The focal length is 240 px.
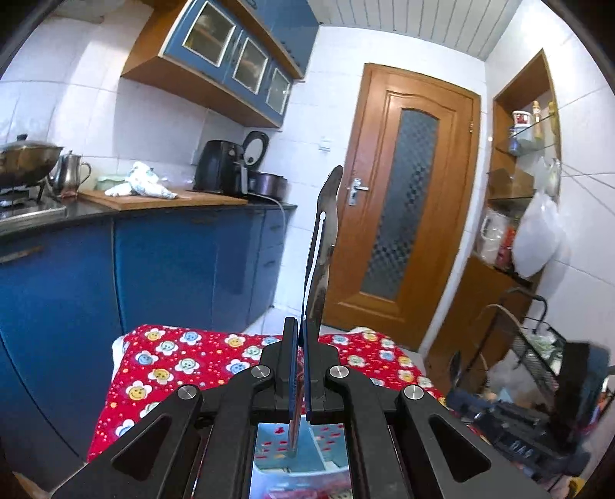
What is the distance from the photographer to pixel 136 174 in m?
0.56

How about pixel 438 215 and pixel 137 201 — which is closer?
pixel 137 201

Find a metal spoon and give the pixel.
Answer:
(324, 246)

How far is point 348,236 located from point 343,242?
0.05m

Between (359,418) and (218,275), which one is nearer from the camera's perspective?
(359,418)

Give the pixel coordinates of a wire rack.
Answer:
[538,346]

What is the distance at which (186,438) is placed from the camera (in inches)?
1.86

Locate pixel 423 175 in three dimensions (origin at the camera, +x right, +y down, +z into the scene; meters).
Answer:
(0.768, -0.556, 1.294)

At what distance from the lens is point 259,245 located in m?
1.28

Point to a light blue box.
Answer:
[299,453]

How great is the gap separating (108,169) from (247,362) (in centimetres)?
99.7

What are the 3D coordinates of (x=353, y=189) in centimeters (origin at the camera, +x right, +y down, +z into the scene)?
(32.4, -46.5, 143.3)

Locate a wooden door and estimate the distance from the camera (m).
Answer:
(399, 230), 1.417 m

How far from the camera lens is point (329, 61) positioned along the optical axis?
1267 millimetres

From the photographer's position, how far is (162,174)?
1.03m

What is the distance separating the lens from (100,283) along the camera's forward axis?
1.417 feet

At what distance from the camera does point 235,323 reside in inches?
49.68

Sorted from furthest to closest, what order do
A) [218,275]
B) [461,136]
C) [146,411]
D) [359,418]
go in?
[461,136], [218,275], [146,411], [359,418]

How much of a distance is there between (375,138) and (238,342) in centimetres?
142.8

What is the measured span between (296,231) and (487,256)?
1229 millimetres

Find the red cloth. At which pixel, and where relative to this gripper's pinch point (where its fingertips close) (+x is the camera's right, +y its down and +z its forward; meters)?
[184,357], offset (-0.203, 0.128, 0.219)

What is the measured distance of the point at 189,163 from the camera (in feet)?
3.89
